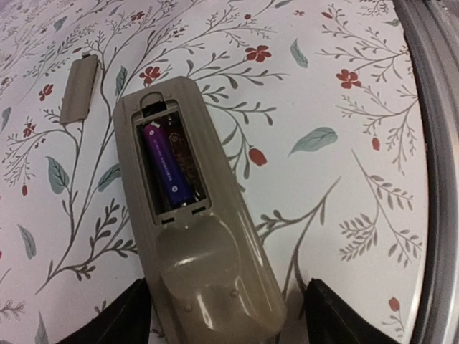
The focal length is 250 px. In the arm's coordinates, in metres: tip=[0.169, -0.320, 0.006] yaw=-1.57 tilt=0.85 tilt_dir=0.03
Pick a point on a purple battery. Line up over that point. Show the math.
Purple battery: at (179, 193)
Where the gripper would land: (228, 292)
Offset right in the picture ≈ -0.019 m
Offset up in the picture ≈ 0.039 m
Picture right, in the arm's axes = (cos(yaw), sin(yaw)) = (cos(-1.57), sin(-1.57)) = (0.001, -1.000)
Picture up, in the arm's axes = (-sin(yaw), cos(yaw)) = (1.000, 0.001)
Move = offset right × picture right + offset up × picture up = -0.019 × (0.001, -1.000) + 0.039 × (1.000, 0.001) = (0.039, 0.019) m
Target = tip + move = (0.169, -0.320) + (0.039, 0.019) = (0.208, -0.301) m
Length of the move = √(0.039² + 0.019²) = 0.043 m
Lined up before the move (within 0.02 m)? 0.043 ≥ 0.02, so no
